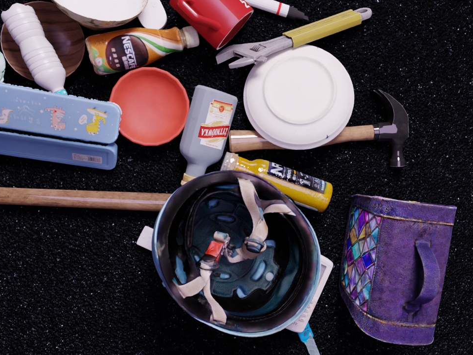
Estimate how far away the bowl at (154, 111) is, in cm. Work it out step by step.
Endpoints: (109, 100), (189, 100)
Real size ≈ 12.7 cm
Size in the image = 189 − 109 = 80 px
Focal length ≈ 450 px
Depth = focal length × real size / size in the image = 450 × 12.7 / 80 = 71.4 cm
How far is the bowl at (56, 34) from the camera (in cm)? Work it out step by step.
Endpoints: (0, 39), (85, 39)
Real size ≈ 13.0 cm
Size in the image = 85 − 0 = 85 px
Depth = focal length × real size / size in the image = 450 × 13.0 / 85 = 68.8 cm
